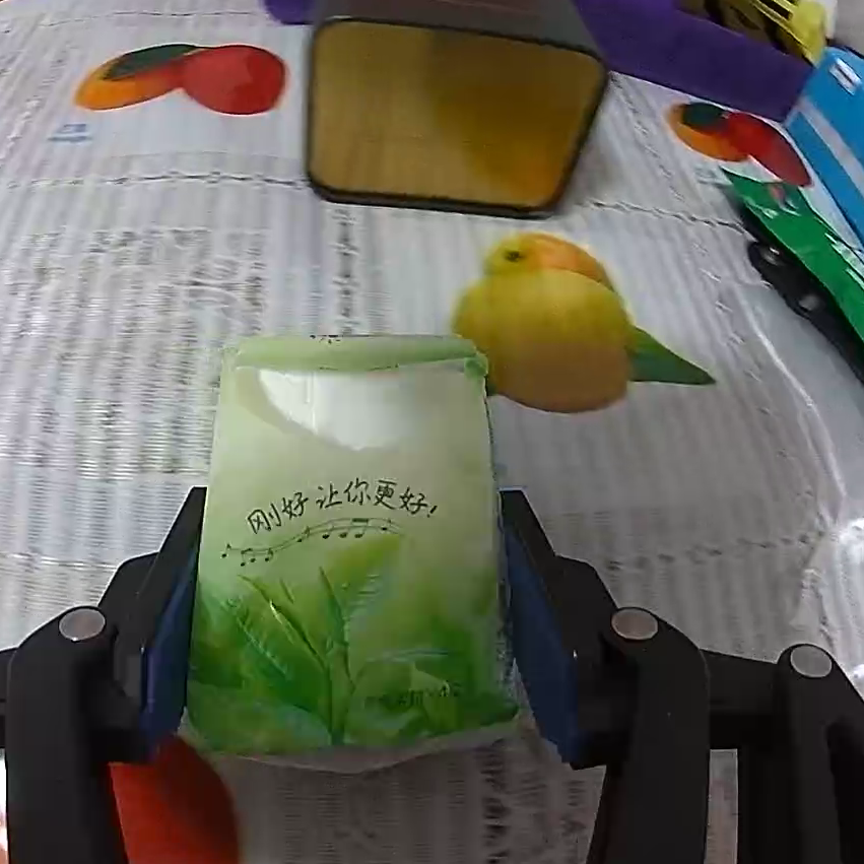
(1) What would you say the width of the green tissue pack is in centimeters? Format: JSON
Solution: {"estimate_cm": 4.9}
(2) Say the depth of the green tissue pack. Report lengths in centimeters. Format: JSON
Solution: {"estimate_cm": 8.9}
(3) What's the range from the camera to the purple towel in centimeters? Format: JSON
Solution: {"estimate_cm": 23.8}
